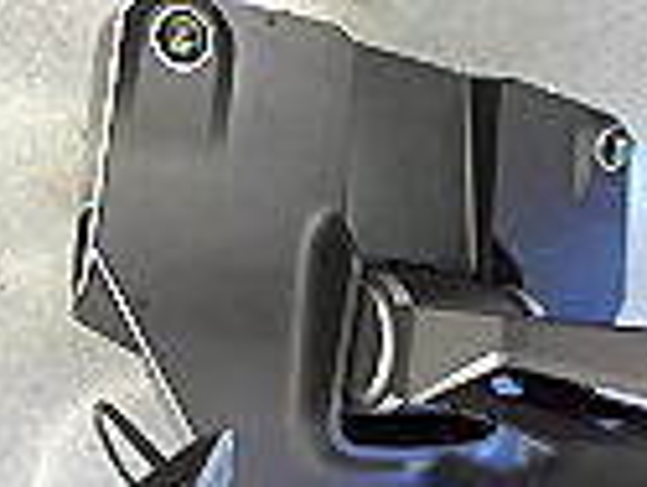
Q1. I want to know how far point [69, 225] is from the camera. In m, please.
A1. ~0.649 m

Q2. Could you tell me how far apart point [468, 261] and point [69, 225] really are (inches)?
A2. ~21.3 in

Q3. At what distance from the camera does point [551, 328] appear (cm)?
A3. ~28.4 cm

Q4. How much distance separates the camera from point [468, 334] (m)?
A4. ~0.354 m

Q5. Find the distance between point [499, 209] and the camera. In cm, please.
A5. ~56.0 cm

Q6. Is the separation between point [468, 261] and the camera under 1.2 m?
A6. Yes

